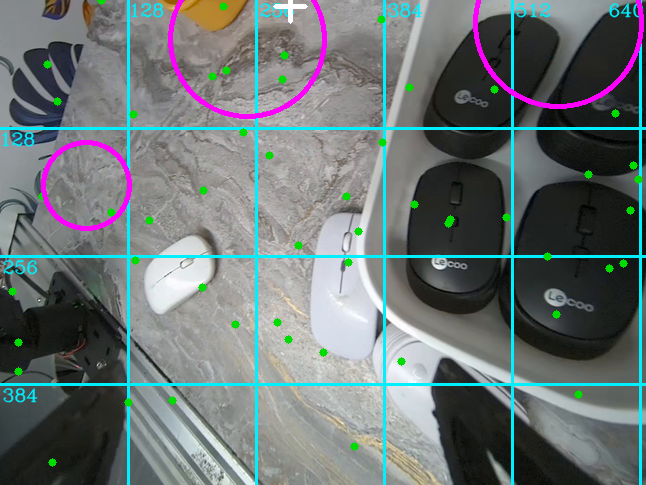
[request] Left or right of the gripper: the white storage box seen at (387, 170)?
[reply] Right!
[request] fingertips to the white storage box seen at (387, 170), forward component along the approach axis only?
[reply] The white storage box seen at (387, 170): 13.1 cm.
